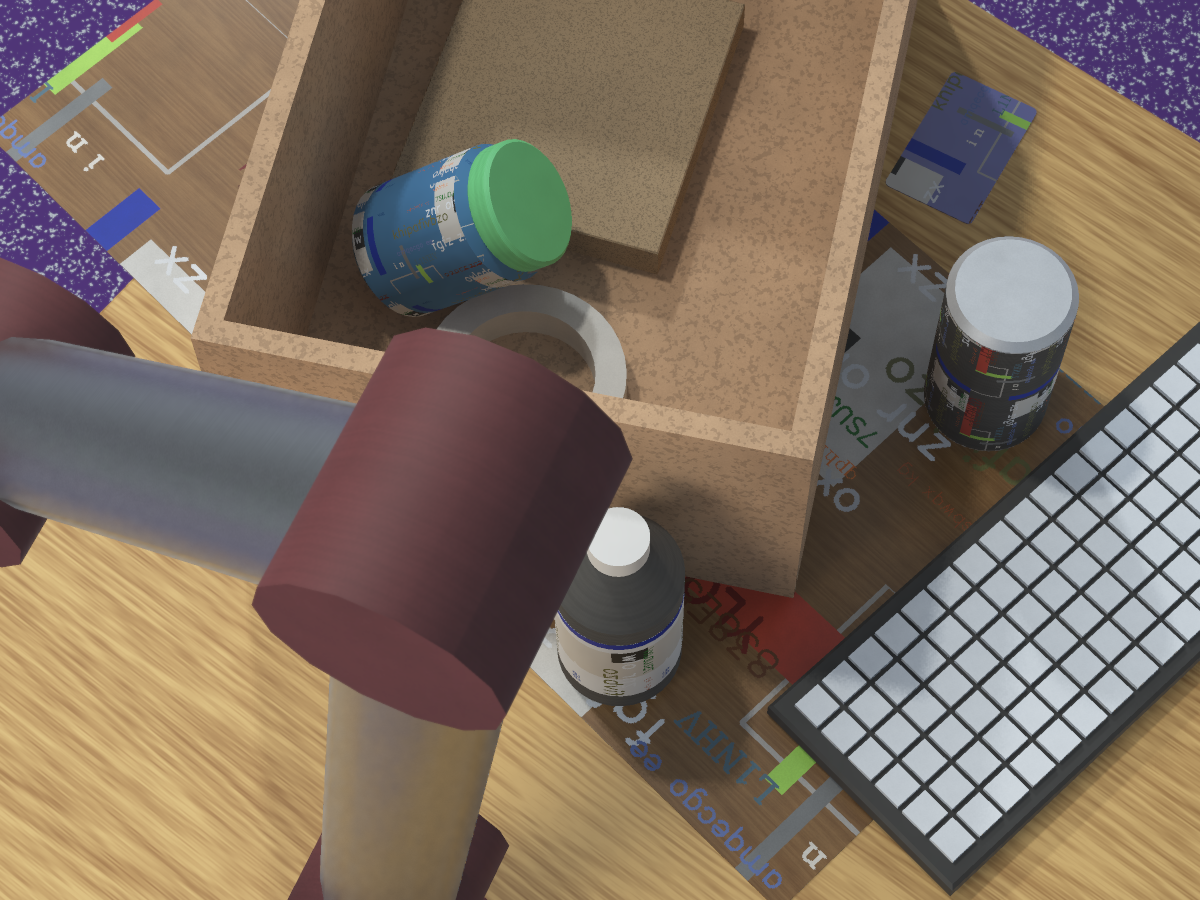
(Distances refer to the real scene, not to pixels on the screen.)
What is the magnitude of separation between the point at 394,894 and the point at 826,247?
569mm

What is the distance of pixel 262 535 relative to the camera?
0.77m

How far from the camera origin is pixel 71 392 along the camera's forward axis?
866 mm

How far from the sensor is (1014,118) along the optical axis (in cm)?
152.6

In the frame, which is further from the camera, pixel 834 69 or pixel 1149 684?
pixel 834 69

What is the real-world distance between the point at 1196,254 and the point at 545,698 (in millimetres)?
440

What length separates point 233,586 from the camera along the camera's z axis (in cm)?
141.1

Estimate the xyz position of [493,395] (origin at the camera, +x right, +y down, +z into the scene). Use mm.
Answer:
(-29, -15, 725)

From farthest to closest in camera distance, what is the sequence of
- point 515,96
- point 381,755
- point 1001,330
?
point 515,96
point 1001,330
point 381,755

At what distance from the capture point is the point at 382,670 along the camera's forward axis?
2.429 ft

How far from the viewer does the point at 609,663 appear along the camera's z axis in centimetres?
132.4

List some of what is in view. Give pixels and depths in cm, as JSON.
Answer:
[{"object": "can", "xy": [999, 342], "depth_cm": 133.0}, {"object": "jar", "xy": [461, 227], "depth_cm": 138.4}]

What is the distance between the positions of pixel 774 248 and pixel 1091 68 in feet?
4.08

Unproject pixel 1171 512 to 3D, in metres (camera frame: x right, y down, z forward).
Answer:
(0.297, 0.032, 1.403)

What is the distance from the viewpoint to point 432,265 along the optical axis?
1.40 metres

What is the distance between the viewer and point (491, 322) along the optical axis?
1.45 metres

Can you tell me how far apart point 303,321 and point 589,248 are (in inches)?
6.34

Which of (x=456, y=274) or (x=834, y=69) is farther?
(x=834, y=69)
